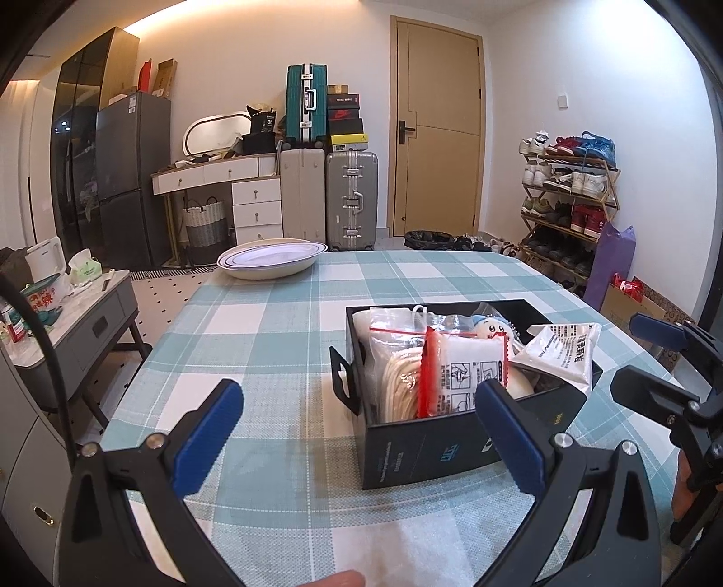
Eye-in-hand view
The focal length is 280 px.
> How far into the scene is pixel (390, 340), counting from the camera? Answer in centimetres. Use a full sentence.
Pixel (390, 340) appears at a camera distance of 16.5 centimetres.
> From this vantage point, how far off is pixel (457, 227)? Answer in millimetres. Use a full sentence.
The depth of pixel (457, 227) is 2523 millimetres.
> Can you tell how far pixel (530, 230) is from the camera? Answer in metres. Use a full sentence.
Along the camera's viewing axis, pixel (530, 230) is 1.671 metres out.
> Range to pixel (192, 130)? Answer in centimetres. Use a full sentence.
Along the camera's viewing axis, pixel (192, 130) is 165.9 centimetres out.
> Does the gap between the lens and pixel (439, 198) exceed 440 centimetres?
no
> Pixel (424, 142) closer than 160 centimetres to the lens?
no
